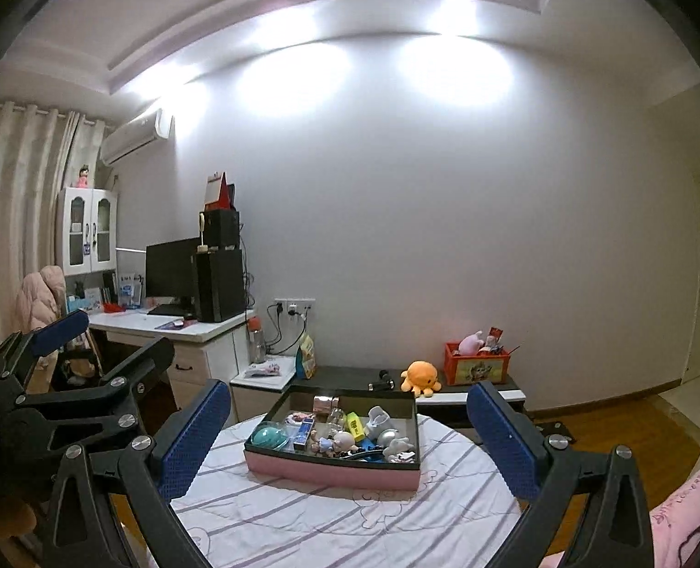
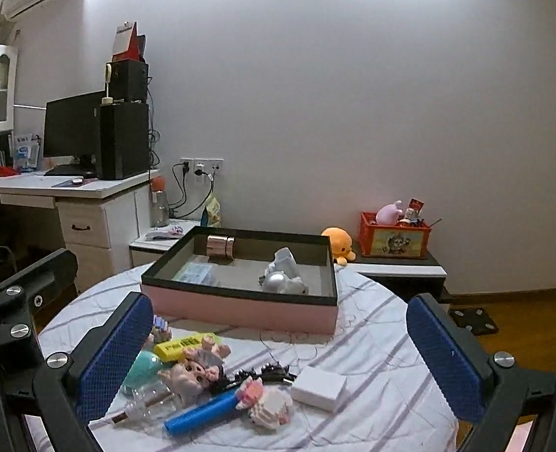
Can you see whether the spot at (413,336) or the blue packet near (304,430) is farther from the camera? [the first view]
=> the spot at (413,336)
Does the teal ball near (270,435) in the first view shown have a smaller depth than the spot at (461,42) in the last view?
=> yep
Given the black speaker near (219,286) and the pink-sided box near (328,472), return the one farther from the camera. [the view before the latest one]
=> the black speaker
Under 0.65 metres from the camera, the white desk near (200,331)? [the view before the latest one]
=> nope
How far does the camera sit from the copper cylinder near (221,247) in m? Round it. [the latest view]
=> 0.6 metres
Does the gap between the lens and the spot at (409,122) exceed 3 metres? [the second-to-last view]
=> nope
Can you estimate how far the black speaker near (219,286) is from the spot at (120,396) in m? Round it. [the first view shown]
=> 1.4 metres
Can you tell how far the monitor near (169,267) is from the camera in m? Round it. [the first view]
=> 1.5 metres
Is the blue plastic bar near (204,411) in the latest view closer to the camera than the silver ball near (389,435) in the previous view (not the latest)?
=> yep
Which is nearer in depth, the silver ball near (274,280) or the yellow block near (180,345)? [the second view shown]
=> the yellow block
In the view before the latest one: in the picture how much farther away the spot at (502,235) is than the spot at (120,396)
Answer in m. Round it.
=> 1.3 metres
